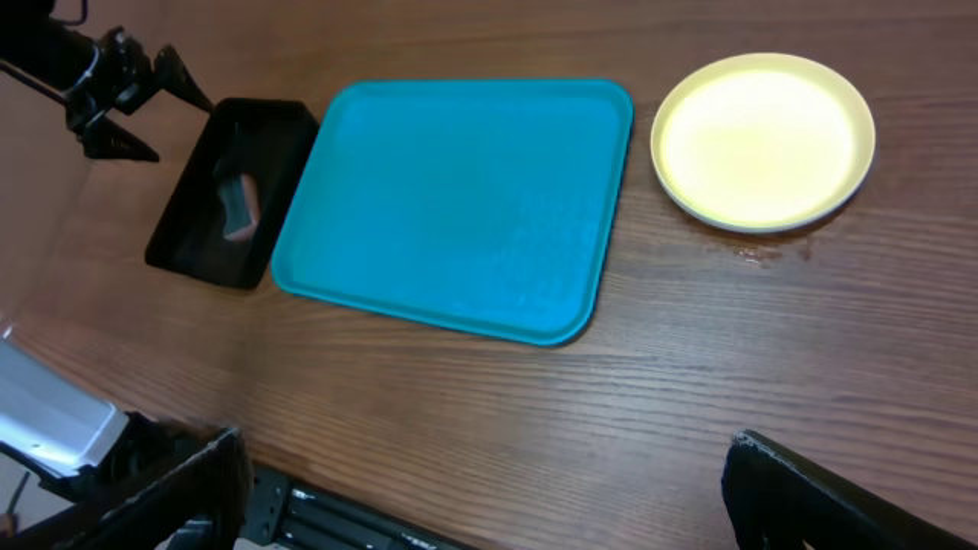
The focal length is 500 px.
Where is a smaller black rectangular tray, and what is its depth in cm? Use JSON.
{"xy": [188, 249], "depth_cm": 70.6}
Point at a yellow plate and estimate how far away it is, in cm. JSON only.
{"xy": [761, 127], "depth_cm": 47.1}
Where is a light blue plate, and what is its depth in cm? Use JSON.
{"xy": [446, 231], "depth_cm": 56.8}
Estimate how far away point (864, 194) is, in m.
0.431
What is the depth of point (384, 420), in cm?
52.0
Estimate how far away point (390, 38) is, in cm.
71.3
